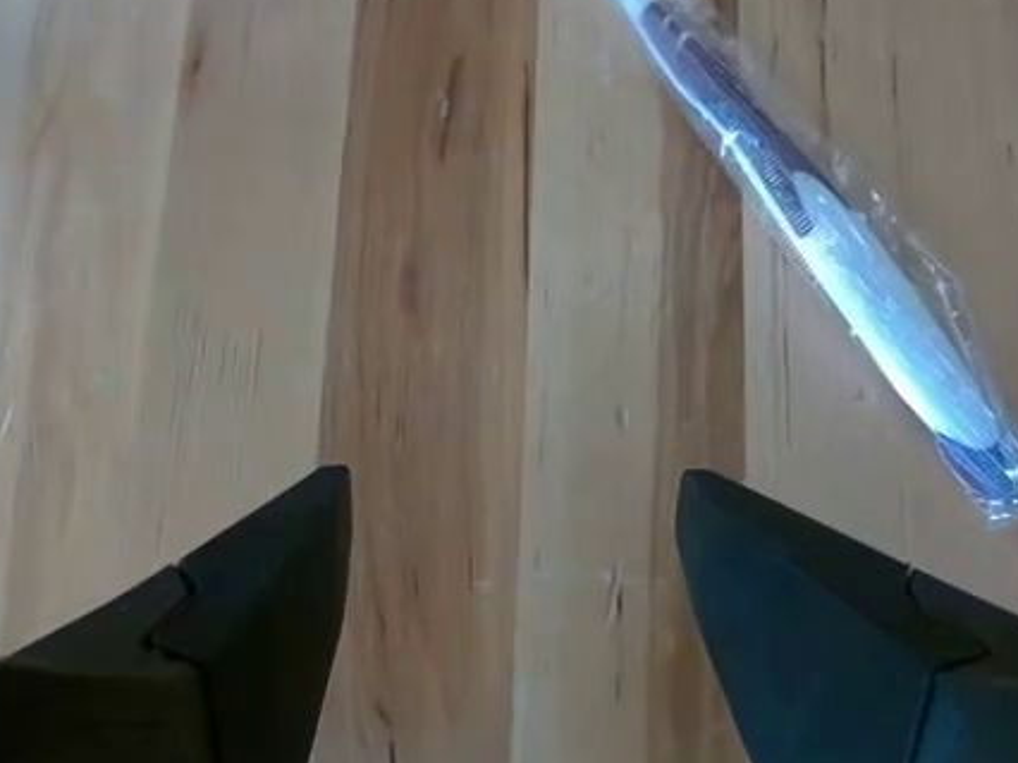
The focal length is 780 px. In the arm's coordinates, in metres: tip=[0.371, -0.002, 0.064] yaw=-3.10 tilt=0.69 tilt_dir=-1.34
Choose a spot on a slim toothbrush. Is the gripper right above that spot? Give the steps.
Slim toothbrush: at (863, 283)
Where the gripper would land: (532, 555)
Offset right in the picture: about 0.065 m
Offset up in the picture: about 0.046 m
Picture right, in the arm's axes = (cos(yaw), sin(yaw)) = (cos(-3.10), sin(-3.10)) = (-0.999, -0.042)
Picture up, in the arm's axes = (-sin(yaw), cos(yaw)) = (0.042, -0.999)
Move = offset right * picture right + offset up * picture up = 0.065 * (-0.999, -0.042) + 0.046 * (0.042, -0.999) = (-0.063, -0.049) m
New position = tip + move = (0.371, -0.002) + (-0.063, -0.049) = (0.308, -0.051) m
Length of the move = sqrt((-0.063)^2 + (-0.049)^2) = 0.080 m
Lined up (within 0.02 m)? 0.080 >= 0.02, so no
